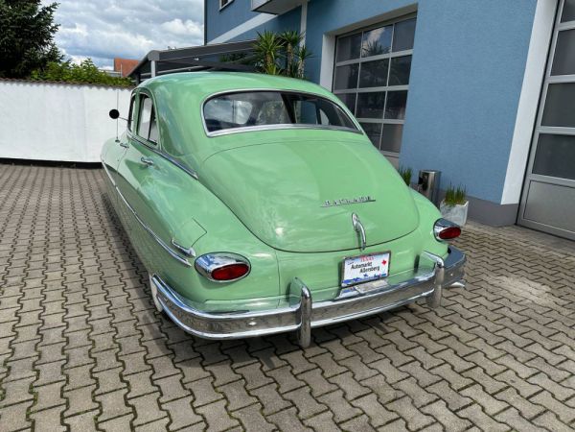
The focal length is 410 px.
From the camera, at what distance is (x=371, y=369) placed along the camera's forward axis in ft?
8.68

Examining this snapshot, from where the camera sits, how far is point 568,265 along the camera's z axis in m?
4.60

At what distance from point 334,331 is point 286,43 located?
930cm

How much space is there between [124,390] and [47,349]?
2.50 ft

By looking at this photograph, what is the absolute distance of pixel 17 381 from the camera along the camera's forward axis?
7.84ft

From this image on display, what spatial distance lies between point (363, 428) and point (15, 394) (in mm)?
1930

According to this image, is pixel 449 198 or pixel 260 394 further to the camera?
pixel 449 198

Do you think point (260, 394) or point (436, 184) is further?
point (436, 184)

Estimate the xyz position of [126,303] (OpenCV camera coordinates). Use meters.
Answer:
(-1.34, 0.73, 3.39)

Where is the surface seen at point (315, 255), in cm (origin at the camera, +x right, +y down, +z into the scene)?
(17, 24, 248)

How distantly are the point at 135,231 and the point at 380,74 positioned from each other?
268 inches

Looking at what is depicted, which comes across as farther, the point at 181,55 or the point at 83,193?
the point at 181,55

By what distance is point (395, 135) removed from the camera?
825 centimetres

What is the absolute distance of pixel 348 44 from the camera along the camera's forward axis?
31.4 feet

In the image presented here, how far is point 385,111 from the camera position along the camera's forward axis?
8422mm

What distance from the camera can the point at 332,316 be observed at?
2.40 m

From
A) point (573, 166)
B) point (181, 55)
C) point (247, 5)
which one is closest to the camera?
point (573, 166)

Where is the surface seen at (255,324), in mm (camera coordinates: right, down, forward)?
(-176, 597, 2232)

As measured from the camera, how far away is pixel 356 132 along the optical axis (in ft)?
11.8

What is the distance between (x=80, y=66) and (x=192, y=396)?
1065 centimetres

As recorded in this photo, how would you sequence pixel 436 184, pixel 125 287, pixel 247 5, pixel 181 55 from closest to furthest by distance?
1. pixel 125 287
2. pixel 436 184
3. pixel 181 55
4. pixel 247 5

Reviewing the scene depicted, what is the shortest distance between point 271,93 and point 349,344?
83.9 inches

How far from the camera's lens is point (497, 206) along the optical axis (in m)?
5.93
